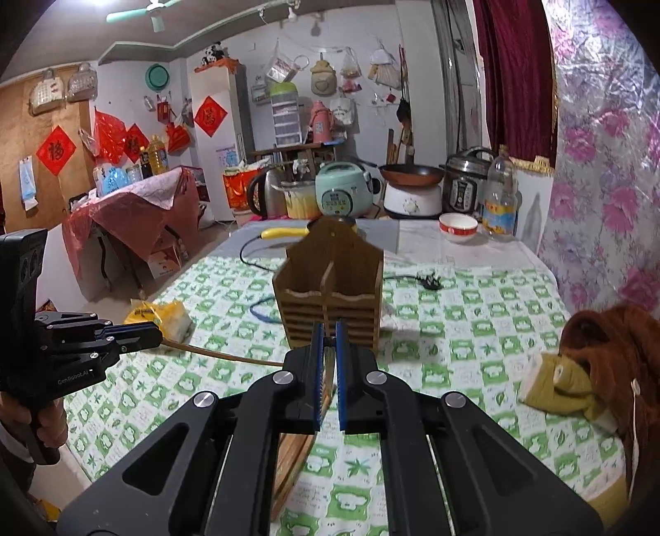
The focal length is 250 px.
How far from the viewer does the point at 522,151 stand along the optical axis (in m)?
0.646

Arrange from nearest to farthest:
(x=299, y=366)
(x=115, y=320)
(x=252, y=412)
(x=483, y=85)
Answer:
(x=252, y=412) < (x=299, y=366) < (x=483, y=85) < (x=115, y=320)

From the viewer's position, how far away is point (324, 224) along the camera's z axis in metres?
0.347

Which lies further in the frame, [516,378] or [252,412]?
[516,378]

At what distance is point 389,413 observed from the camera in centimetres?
6.1

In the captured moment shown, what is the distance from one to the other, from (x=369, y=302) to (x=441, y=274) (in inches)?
11.52

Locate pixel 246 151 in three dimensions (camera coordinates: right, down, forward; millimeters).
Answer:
(-865, -1163, 2332)

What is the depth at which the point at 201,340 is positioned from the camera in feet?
1.384

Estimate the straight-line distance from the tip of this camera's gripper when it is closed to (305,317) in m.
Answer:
0.235

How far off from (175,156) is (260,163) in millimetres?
1473

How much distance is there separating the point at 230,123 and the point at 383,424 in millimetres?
2607

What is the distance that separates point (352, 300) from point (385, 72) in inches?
93.15

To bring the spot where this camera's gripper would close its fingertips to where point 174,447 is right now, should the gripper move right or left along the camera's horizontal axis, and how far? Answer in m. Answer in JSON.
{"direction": "left", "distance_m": 0.044}

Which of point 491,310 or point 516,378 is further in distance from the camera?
point 491,310

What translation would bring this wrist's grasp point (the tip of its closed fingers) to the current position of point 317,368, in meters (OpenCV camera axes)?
(-0.006, 0.002, -0.042)

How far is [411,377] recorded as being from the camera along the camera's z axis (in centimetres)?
32.2

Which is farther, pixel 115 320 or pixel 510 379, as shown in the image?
pixel 115 320

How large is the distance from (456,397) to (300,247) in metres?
0.324

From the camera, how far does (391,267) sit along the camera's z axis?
587 millimetres

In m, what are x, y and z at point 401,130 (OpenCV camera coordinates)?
(0.667, -1.256, 2.080)

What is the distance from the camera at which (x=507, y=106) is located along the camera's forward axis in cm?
65.9

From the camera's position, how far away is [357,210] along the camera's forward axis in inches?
35.91

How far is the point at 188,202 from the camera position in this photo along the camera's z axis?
178.8 centimetres

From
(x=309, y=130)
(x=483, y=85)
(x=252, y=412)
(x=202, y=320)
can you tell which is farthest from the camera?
(x=309, y=130)

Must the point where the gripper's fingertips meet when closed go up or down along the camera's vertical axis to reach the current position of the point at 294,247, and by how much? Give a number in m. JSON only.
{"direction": "up", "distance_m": 0.061}

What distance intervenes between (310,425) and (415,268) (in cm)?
54.4

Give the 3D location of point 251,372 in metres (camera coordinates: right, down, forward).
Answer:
(-0.123, 0.170, 0.357)
